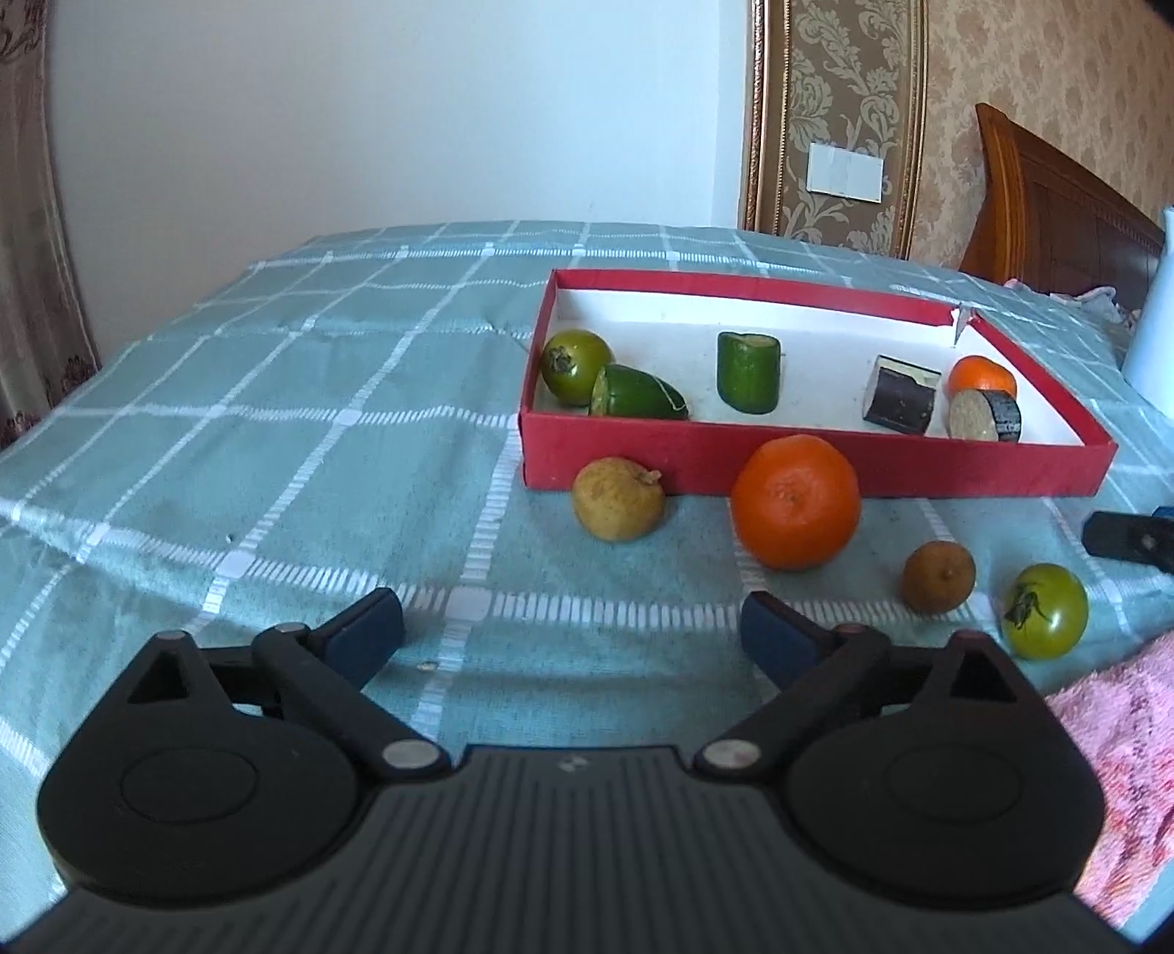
| the yellowish fruit at (618, 499) compared to the small orange at (982, 376), nearer | The yellowish fruit |
| the brown fruit at (938, 578) compared to the teal checked cloth at (294, 455), nearer | The brown fruit |
| the red box at (685, 453) compared to the green tomato at (574, 365), nearer | The red box |
| width across the yellowish fruit at (618, 499) | 3.0 centimeters |
